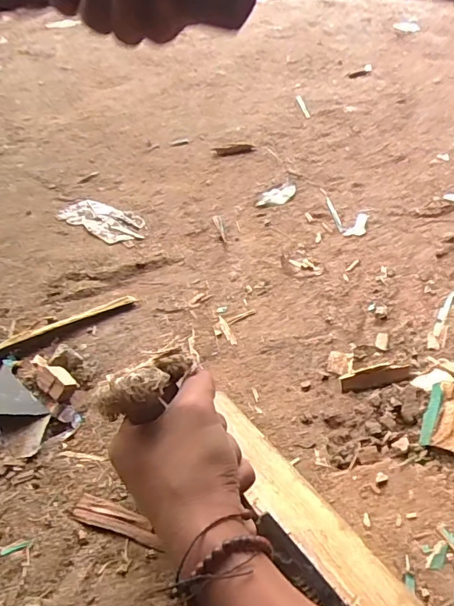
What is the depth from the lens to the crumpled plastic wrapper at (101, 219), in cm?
64.6
